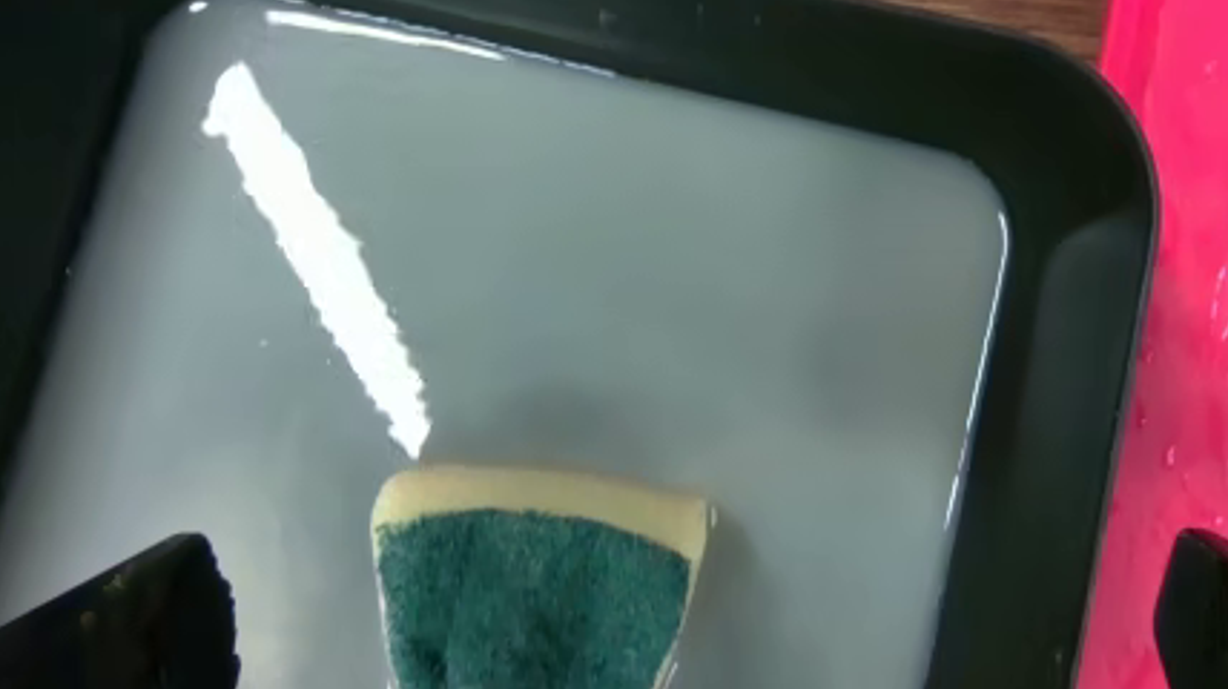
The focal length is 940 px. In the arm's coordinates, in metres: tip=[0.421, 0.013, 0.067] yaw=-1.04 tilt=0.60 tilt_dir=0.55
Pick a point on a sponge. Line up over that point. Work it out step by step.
Sponge: pixel (537, 564)
Where the gripper would land: (693, 504)
Gap right in the picture ≈ -0.023 m
Gap up in the picture ≈ -0.007 m
Picture right, in the arm's axes = (cos(yaw), sin(yaw)) = (cos(-1.04), sin(-1.04)) = (0.506, -0.862)
Picture up, in the arm's axes = (-sin(yaw), cos(yaw)) = (0.862, 0.506)
Move = gap right × picture right + gap up × picture up = -0.023 × (0.506, -0.862) + (-0.007) × (0.862, 0.506) = (-0.018, 0.016) m
Target = tip + move = (0.421, 0.013) + (-0.018, 0.016) = (0.403, 0.029) m
Distance to move = √((-0.018)² + 0.016²) = 0.024 m
Lined up already (within 0.02 m)? 0.024 ≥ 0.02, so no
